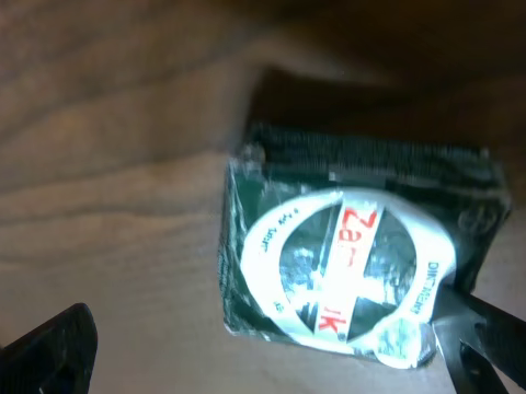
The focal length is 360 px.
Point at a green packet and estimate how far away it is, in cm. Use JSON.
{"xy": [364, 217], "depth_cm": 8.6}
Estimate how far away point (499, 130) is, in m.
0.088
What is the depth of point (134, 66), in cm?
10.3
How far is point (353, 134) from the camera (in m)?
0.097
